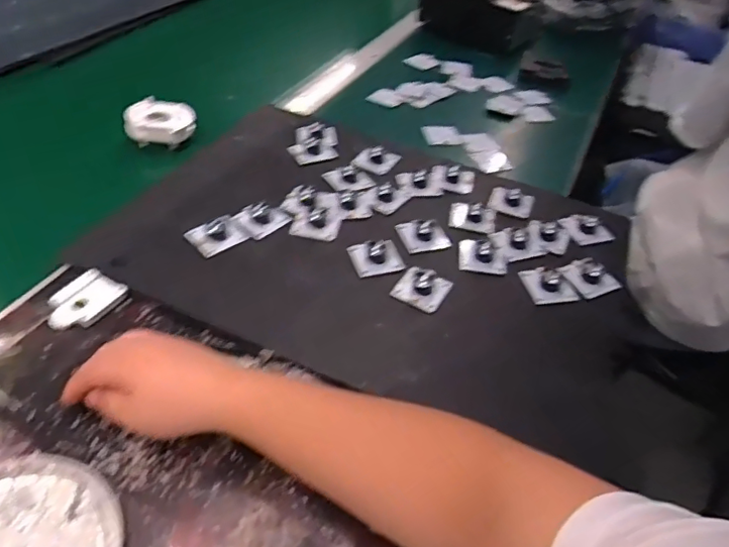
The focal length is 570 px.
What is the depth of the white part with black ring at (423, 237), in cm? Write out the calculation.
Endpoints: (395, 227), (451, 245)
Physical span: about 6.0 cm
Apparent span = sqrt((451 - 395)^2 + (245 - 227)^2) = 59 px
Depth = focal length * physical span / apparent span = 570 * 6.0 / 59 = 58.0 cm
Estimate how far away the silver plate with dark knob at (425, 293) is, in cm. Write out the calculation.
Endpoints: (401, 276), (442, 302)
Physical span: about 4.4 cm
Apparent span = sqrt((442 - 401)^2 + (302 - 276)^2) = 49 px
Depth = focal length * physical span / apparent span = 570 * 4.4 / 49 = 51.2 cm
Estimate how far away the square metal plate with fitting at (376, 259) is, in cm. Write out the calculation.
Endpoints: (351, 262), (399, 253)
Physical span: about 4.6 cm
Apparent span = sqrt((399 - 351)^2 + (262 - 253)^2) = 49 px
Depth = focal length * physical span / apparent span = 570 * 4.6 / 49 = 53.5 cm
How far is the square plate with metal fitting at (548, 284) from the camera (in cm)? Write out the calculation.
Endpoints: (518, 272), (579, 298)
Physical span: about 6.3 cm
Apparent span = sqrt((579 - 518)^2 + (298 - 272)^2) = 66 px
Depth = focal length * physical span / apparent span = 570 * 6.3 / 66 = 54.4 cm
